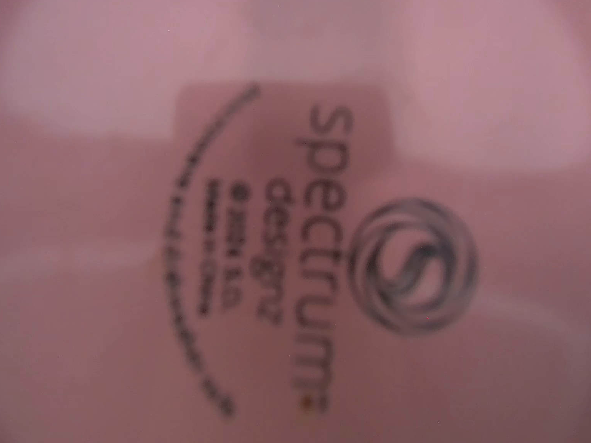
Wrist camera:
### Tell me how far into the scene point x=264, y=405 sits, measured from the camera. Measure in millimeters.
The depth is 38 millimeters.

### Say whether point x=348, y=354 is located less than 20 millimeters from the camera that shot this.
no

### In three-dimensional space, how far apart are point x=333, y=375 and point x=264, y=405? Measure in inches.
It's about 0.4 inches.

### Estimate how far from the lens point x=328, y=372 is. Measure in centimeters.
3.7 centimeters, roughly.

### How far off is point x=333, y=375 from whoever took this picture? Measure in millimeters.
Its depth is about 37 millimeters.

